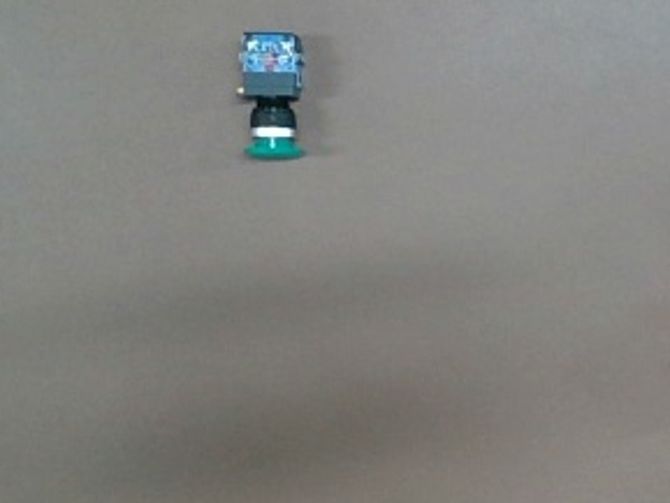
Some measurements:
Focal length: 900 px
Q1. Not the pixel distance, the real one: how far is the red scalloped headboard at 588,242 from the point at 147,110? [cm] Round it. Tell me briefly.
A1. I can't see the red scalloped headboard here.

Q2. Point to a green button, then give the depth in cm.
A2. 277,96, 59 cm

